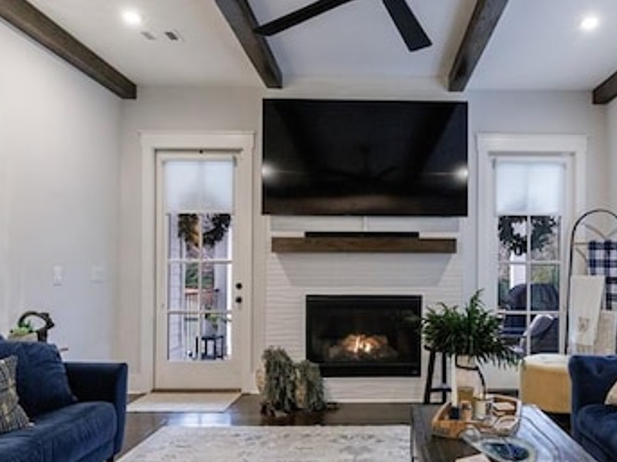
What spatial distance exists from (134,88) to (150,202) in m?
1.08

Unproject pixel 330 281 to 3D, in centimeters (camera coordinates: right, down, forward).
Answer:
(23, 48, 496)

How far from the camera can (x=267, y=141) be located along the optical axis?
5.04m

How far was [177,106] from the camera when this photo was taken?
212 inches

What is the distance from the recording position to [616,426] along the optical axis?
2440 millimetres

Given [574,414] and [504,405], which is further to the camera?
[574,414]

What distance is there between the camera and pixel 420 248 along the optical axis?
4799mm

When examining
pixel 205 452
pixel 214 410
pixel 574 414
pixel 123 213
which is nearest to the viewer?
pixel 574 414

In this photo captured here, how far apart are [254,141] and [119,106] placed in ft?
4.34

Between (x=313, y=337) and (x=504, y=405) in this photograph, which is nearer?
(x=504, y=405)

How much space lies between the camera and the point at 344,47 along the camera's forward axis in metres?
4.30

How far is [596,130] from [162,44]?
13.0 feet

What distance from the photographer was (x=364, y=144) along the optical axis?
192 inches

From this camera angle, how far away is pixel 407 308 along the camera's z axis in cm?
483

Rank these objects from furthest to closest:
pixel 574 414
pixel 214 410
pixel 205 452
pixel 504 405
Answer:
pixel 214 410, pixel 205 452, pixel 574 414, pixel 504 405

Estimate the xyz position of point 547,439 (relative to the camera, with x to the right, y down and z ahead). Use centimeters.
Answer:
(107, 93, 217)

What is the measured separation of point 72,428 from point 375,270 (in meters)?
2.86

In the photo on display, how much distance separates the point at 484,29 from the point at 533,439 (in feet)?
8.82

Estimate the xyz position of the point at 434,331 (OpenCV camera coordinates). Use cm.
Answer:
(61, 49, 245)

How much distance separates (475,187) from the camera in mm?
4926

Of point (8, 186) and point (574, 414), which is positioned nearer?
point (574, 414)

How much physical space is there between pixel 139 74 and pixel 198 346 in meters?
2.57

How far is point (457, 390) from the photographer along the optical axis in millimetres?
2353
